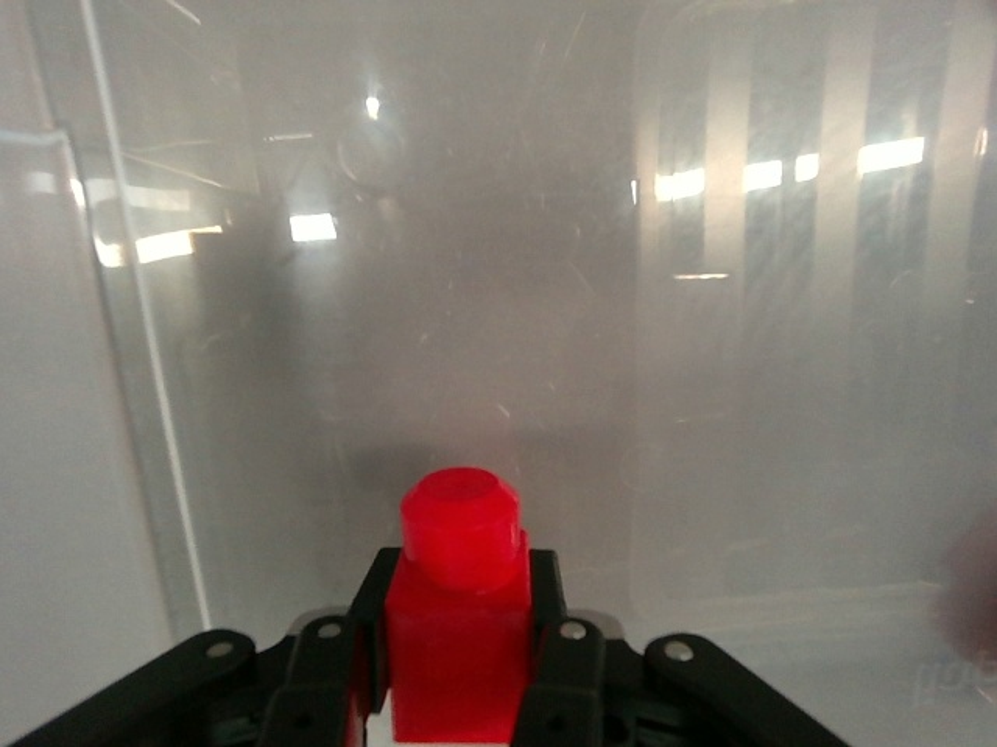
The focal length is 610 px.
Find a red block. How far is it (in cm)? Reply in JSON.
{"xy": [458, 595], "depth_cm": 12.6}
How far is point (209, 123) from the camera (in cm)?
14.5
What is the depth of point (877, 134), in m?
0.148
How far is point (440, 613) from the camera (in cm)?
12.3
